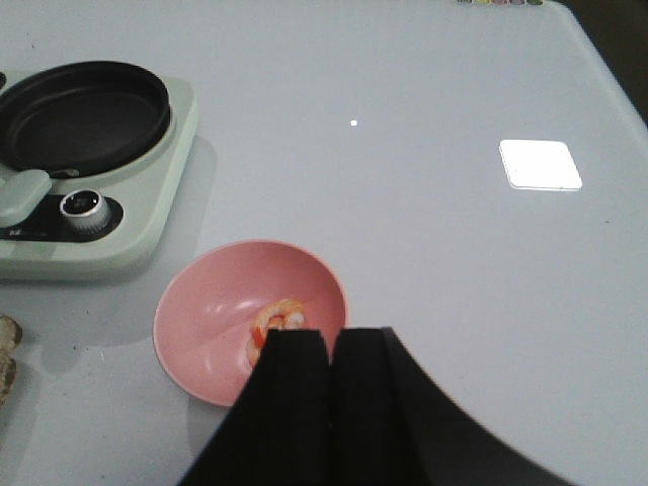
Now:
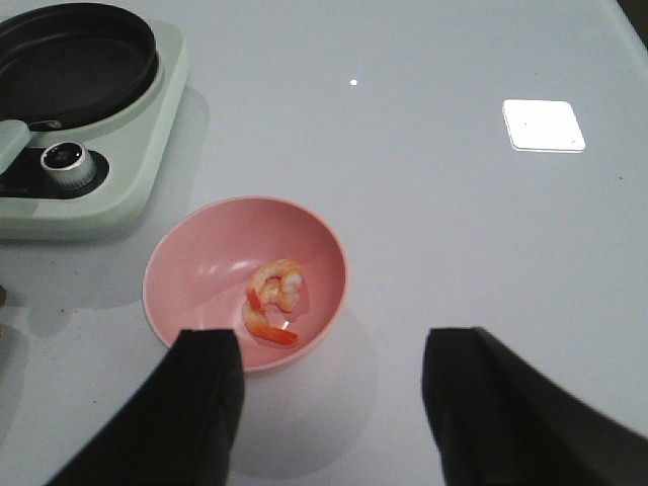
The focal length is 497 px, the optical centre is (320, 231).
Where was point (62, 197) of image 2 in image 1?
[78, 241]
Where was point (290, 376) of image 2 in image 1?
hidden
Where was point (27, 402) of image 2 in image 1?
[39, 439]
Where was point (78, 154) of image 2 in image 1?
[95, 201]
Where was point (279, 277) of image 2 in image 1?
[283, 316]
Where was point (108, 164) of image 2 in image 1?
[123, 210]
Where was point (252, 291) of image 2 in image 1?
[256, 329]
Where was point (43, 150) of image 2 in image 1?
[62, 197]
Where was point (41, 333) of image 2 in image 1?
[53, 371]
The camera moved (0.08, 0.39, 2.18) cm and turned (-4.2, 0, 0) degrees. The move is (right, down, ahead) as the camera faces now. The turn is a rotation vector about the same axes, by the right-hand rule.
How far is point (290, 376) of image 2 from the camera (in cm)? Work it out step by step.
Match in image 1: hidden, so can't triangulate
Estimated depth ≈ 35.2 cm
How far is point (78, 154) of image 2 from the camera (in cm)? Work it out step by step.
Match in image 1: (95, 201)
Lens distortion: small
Without the rotation = (95, 201) rotated by (4.2, 0, 0) degrees = (93, 164)
Disparity in x = 93 - 78 = 15 px
Pixels from centre = 93 - 320 = -227 px
Depth = (focal length × move right - pixels from centre × move ahead) / disparity = (497 × 0.08 - (-227) × 2.18) / 15 = (39.76 - (-494.86)) / 15 = 534.62 / 15 = 35.6 cm
